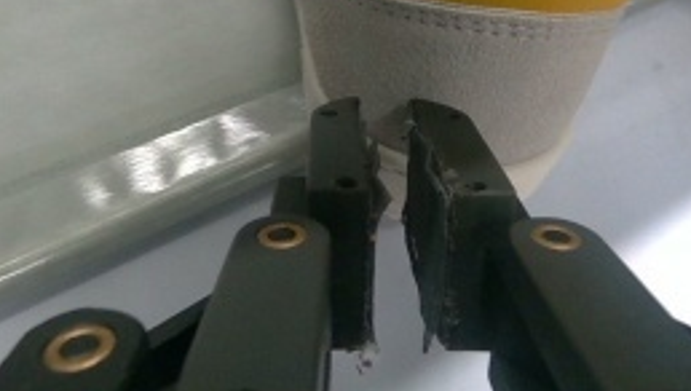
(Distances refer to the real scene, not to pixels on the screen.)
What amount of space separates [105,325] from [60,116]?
0.322 ft

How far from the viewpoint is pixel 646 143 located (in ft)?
0.57

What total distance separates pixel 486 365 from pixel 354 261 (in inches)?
2.78

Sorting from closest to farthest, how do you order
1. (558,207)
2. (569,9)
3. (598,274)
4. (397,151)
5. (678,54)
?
(598,274) → (569,9) → (397,151) → (558,207) → (678,54)

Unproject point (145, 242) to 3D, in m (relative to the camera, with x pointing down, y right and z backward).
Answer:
(0.011, -0.046, -0.136)

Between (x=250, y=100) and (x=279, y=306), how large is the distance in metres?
0.10

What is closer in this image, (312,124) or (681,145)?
(312,124)

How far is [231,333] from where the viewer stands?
6.2 cm

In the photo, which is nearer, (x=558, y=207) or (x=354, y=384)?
(x=354, y=384)

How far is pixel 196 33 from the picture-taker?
16.3cm

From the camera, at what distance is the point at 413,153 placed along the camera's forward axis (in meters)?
0.10

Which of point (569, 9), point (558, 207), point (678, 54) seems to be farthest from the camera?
point (678, 54)

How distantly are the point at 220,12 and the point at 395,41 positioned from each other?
84mm

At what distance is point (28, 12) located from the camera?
6.15 inches

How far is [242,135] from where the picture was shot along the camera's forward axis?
150 mm

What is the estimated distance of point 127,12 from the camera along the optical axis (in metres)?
0.16

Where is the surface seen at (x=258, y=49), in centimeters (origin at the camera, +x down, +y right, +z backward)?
(-4.2, -2.5, -16.4)

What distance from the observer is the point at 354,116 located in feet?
0.33

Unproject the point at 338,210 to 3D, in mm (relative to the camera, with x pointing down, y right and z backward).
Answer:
(2, -1, -82)

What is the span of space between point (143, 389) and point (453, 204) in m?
0.05

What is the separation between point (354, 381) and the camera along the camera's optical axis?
13.2 cm

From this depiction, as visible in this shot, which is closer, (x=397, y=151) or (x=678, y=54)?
(x=397, y=151)
